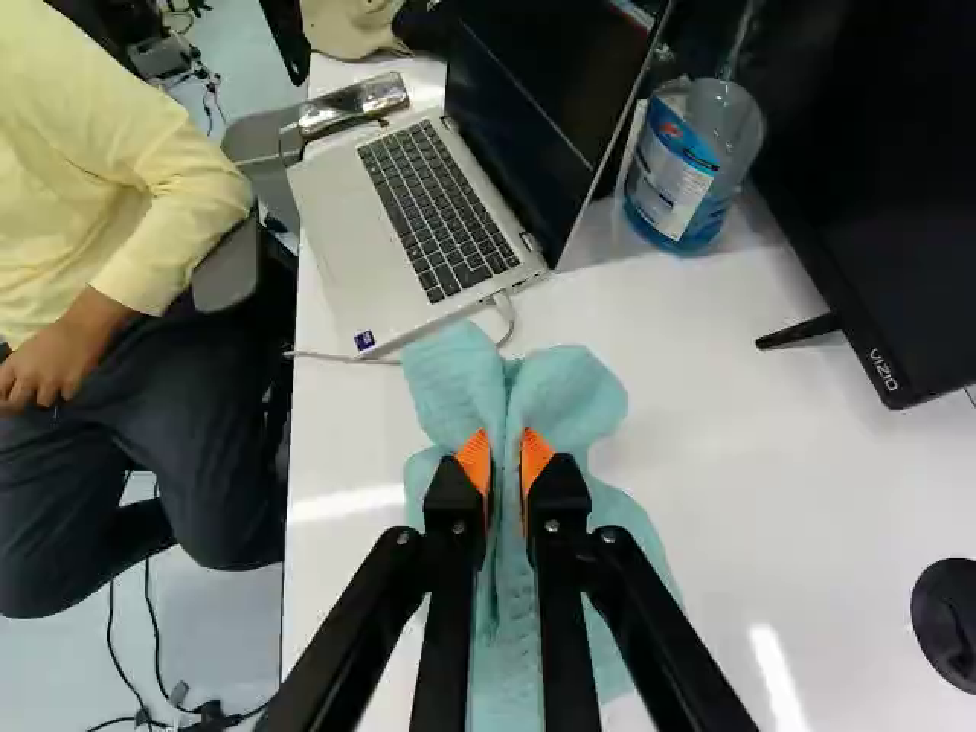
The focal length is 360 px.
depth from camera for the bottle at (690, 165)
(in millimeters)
Its depth is about 303 millimeters.
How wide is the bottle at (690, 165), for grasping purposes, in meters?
Approximately 0.10 meters.
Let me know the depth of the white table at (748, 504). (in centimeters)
29 centimeters or so.
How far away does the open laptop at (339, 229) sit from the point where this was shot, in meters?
0.42 meters or so.
